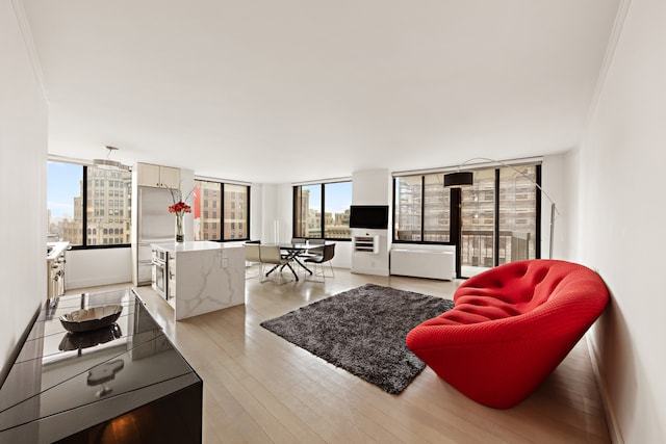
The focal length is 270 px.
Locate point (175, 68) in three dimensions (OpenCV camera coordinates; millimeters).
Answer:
(-1215, -1187, 2088)

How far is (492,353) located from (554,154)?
453 cm

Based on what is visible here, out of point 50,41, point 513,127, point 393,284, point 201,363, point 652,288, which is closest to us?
point 652,288

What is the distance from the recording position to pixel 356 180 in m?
6.72

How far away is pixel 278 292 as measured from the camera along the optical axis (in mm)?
4789

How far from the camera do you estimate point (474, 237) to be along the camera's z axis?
19.0ft

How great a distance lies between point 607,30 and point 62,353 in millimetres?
3394

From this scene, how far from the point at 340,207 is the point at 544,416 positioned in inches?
243

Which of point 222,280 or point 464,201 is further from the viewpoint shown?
point 464,201

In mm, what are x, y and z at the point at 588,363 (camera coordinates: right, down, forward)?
(2402, 1331, 2547)

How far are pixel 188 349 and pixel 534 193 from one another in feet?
19.9

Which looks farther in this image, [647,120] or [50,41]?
[50,41]

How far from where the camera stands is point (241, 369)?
2.36 metres

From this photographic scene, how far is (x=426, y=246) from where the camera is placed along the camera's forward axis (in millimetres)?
6289

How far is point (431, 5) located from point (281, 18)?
0.84 metres

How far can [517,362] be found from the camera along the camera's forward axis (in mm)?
1728

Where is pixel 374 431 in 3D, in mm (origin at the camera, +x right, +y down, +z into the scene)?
(259, 1320, 1709)

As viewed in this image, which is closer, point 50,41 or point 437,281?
point 50,41

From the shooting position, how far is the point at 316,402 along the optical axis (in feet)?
6.43

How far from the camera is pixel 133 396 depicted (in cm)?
90

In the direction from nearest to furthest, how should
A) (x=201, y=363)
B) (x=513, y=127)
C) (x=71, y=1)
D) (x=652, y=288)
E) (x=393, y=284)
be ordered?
(x=652, y=288), (x=71, y=1), (x=201, y=363), (x=513, y=127), (x=393, y=284)

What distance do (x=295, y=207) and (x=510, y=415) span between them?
7259 millimetres

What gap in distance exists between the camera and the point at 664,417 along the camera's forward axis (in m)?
0.98
